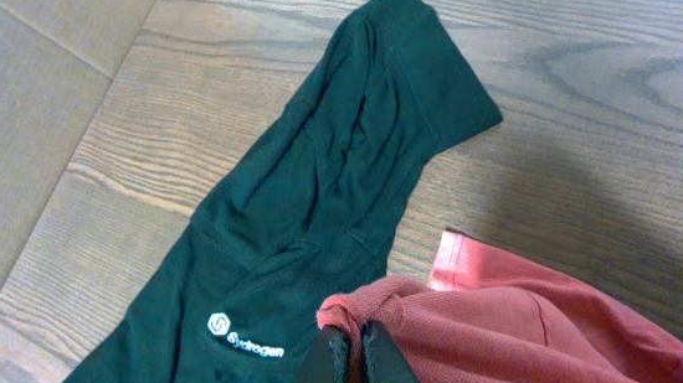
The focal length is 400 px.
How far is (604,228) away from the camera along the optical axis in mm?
324

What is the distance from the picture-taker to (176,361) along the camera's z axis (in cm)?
39.8

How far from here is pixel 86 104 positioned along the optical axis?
53.7 centimetres

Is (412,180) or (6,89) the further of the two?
(6,89)

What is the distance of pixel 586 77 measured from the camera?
368mm

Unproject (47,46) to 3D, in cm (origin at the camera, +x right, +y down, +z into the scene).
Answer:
(-34.2, -16.9, 48.0)

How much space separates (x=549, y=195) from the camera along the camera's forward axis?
0.34 m

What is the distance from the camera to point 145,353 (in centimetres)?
40.7

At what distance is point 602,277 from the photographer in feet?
1.03

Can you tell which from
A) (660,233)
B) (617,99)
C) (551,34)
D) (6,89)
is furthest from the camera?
(6,89)

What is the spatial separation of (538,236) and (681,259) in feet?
0.34

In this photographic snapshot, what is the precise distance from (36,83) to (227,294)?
34.2cm

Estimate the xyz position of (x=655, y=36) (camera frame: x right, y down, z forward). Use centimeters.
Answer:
(28.9, -14.3, 36.1)

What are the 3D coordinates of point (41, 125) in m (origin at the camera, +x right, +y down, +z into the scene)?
(-0.362, -0.079, 0.497)

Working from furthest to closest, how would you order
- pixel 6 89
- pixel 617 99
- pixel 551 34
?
pixel 6 89
pixel 551 34
pixel 617 99

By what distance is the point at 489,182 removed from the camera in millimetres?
365

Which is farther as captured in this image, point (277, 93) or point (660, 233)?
point (277, 93)

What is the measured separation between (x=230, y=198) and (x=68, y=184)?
0.26 m

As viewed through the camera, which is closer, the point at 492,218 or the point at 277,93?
the point at 492,218

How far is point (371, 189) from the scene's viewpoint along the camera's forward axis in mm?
375

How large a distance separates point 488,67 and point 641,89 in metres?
0.14

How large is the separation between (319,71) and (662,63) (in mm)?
323

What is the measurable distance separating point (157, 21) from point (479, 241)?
1.718 feet
